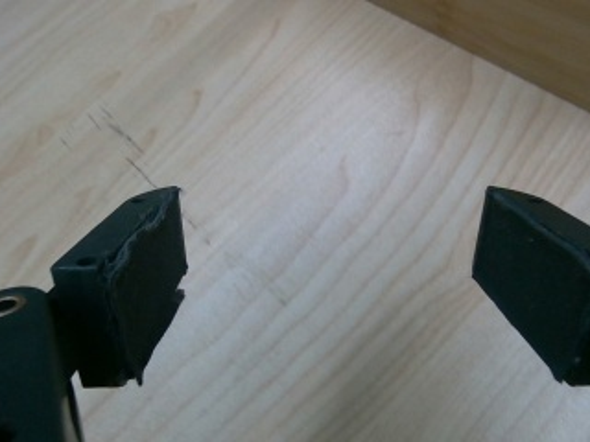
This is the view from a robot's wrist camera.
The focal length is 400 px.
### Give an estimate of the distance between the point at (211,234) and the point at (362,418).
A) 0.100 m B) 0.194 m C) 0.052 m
A)

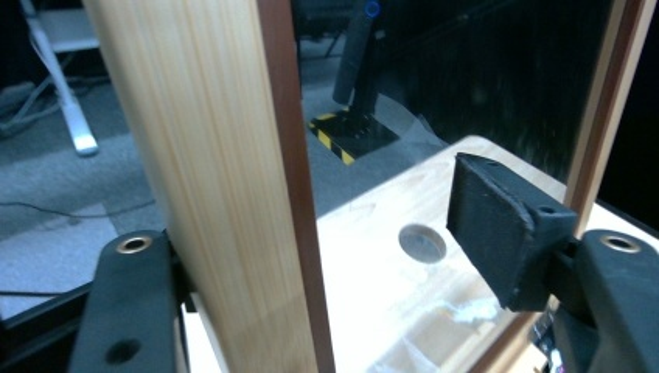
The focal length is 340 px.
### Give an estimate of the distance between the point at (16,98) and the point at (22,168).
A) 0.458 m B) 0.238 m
A)

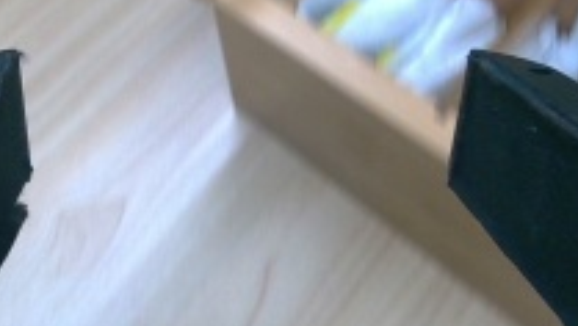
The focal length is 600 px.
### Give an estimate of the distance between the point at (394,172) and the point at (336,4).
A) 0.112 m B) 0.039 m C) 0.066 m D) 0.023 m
C)

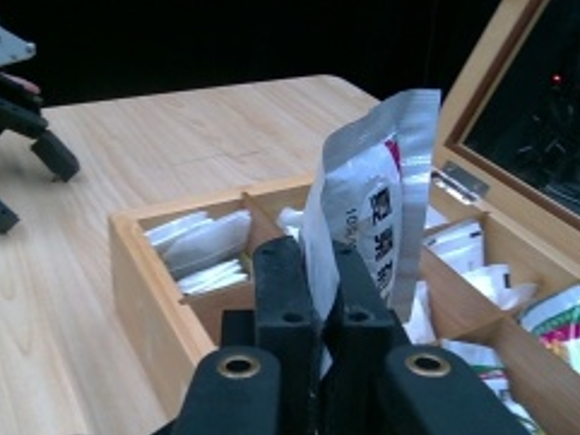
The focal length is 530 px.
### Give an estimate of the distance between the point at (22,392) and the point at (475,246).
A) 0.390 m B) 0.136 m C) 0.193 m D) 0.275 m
D)

